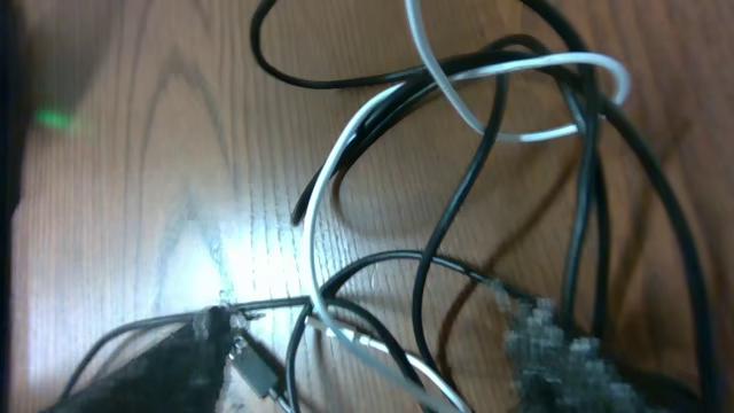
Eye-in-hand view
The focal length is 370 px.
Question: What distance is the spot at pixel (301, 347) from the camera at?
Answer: Looks like 20.6 centimeters.

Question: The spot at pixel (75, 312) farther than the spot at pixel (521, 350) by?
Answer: It's 18.0 centimeters deeper.

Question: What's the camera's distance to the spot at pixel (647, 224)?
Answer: About 16.8 centimeters.

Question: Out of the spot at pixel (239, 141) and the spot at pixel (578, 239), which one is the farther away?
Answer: Probably the spot at pixel (239, 141).

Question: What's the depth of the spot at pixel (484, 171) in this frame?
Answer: It's 19.3 centimeters away.

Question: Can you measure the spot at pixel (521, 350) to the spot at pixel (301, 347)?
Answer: Straight line: 15.3 centimeters.

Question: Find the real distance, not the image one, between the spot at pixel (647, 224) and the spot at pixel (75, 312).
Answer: That's roughly 34.9 centimeters.

